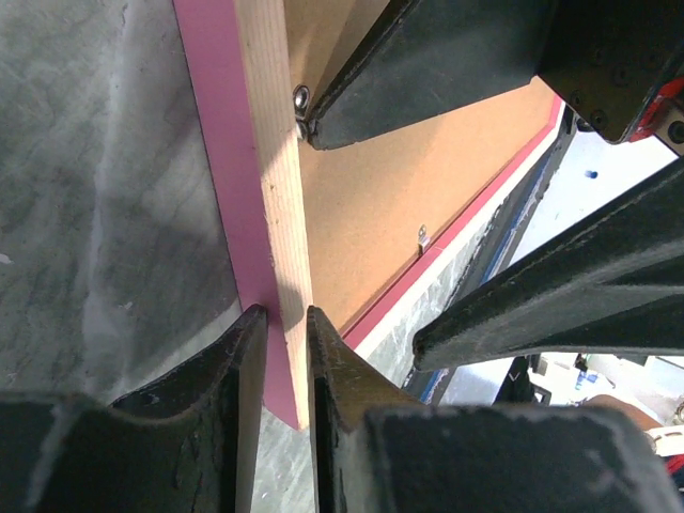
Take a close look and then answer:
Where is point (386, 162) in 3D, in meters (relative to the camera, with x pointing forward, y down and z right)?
(0.190, -0.038, 0.018)

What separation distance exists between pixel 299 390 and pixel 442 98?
0.111 m

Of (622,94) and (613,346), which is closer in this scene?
(613,346)

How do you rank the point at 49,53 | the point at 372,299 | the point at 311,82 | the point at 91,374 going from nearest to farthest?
the point at 49,53 < the point at 91,374 < the point at 311,82 < the point at 372,299

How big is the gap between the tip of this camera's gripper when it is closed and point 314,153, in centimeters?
5.3

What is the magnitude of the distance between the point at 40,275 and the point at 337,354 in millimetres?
67

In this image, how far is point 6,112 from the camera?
81mm

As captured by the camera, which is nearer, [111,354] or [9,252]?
[9,252]

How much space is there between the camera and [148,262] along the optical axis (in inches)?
4.67

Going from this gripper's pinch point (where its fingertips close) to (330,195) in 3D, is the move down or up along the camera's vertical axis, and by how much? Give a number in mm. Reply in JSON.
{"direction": "up", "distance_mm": 40}

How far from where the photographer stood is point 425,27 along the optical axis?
0.124 m

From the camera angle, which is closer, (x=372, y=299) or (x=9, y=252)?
(x=9, y=252)

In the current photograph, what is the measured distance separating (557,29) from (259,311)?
12.2 centimetres

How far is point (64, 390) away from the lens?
110mm

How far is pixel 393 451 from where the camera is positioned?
0.032 metres

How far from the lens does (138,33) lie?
9.6cm

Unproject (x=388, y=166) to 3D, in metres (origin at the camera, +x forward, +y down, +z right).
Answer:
(0.193, -0.037, 0.019)

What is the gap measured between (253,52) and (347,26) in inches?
2.05

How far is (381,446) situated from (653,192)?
65mm

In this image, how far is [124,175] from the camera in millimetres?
105

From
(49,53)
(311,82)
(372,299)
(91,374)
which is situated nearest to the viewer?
(49,53)

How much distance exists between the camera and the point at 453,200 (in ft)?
0.881

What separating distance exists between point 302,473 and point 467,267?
0.210 m

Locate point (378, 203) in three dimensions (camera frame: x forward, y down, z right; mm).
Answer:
(197, -22, 15)

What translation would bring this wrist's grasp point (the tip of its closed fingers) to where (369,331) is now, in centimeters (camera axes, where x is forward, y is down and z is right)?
(7.0, 1.7, 3.1)

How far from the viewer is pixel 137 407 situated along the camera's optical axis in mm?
68

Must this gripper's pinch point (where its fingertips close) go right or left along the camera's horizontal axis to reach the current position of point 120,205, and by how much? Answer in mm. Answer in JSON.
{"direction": "left", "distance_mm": 35}
